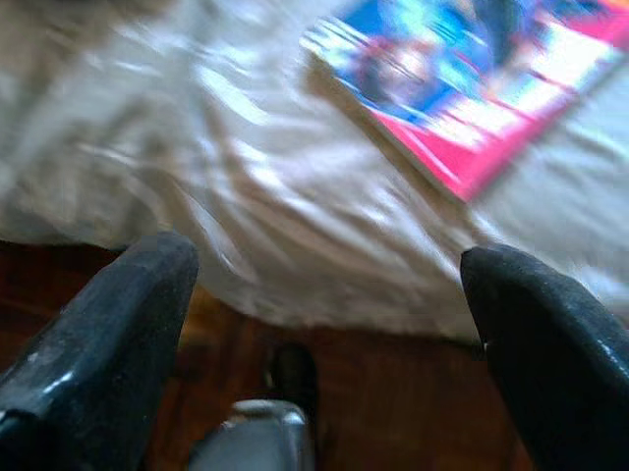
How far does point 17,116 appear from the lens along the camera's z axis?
0.27m

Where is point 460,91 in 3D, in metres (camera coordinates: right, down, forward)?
(0.094, -0.091, 0.256)

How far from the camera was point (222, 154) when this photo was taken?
26.6 cm

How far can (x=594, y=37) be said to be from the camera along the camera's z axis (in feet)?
0.85

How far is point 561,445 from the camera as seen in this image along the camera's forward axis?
6.8cm

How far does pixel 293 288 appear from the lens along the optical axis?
319 millimetres

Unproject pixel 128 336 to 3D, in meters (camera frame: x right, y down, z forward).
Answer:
(-0.030, 0.017, 0.063)

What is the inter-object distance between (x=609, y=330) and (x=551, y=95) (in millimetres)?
246

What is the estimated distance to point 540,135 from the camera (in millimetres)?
259

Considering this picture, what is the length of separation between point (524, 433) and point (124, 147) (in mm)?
269

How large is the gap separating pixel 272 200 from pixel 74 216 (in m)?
0.15

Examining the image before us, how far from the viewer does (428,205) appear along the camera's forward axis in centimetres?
25.8

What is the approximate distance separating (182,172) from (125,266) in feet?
0.67

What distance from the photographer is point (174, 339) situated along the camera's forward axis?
0.09 m

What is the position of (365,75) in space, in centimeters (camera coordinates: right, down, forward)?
(3.2, -10.3, 26.0)

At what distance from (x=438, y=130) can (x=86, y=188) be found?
0.24 meters

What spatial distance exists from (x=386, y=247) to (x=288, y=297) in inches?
4.27

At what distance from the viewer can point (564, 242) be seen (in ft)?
0.85

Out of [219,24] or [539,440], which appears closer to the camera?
[539,440]

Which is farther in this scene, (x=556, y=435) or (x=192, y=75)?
(x=192, y=75)

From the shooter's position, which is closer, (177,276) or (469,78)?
(177,276)
